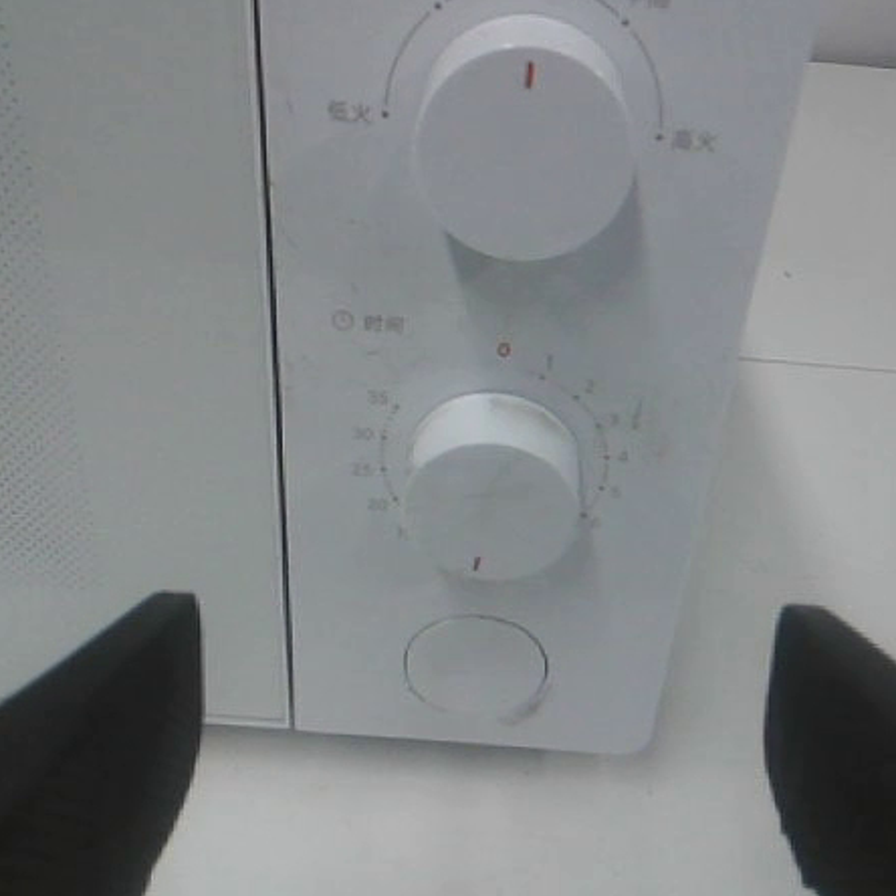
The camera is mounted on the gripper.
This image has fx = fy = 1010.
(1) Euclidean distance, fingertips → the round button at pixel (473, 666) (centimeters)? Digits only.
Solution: 13.2
